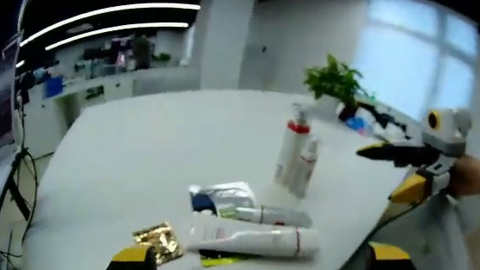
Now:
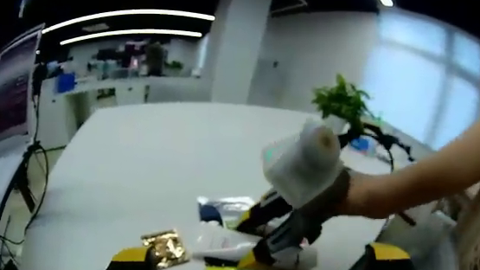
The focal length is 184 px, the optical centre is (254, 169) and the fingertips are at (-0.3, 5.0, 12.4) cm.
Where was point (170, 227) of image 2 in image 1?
[162, 220]
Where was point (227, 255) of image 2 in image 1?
[223, 246]
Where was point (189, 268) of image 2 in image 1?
[185, 263]
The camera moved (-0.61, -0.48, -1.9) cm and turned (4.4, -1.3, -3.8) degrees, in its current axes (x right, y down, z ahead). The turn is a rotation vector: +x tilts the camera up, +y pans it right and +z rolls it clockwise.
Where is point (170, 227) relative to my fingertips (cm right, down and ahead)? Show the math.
Match in image 1: (162, 220)
Lens distortion: too large to triangulate
Depth ~ 27.2 cm
Right of the camera ~ -14.0 cm
Down from the camera ~ 9.7 cm
Offset = (right, down, depth) - fingertips = (-14.0, 9.7, 27.2) - (-0.3, 5.0, 12.4) = (-13.7, 4.7, 14.8) cm
Is that point where the fingertips would close? no
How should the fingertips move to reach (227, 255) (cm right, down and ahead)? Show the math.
Match in image 1: (223, 246)
Lens distortion: small
Without the rotation = (223, 246) rotated by (-4.4, 1.3, 3.8) degrees = (221, 261)
Shift in x = 221 - 227 = -6 px, too small to triangulate
Depth ~ 23.6 cm
Right of the camera ~ -3.8 cm
Down from the camera ~ 12.2 cm
Offset = (right, down, depth) - fingertips = (-3.8, 12.2, 23.6) - (-0.3, 5.0, 12.4) = (-3.5, 7.2, 11.2) cm
Is that point where the fingertips would close? no
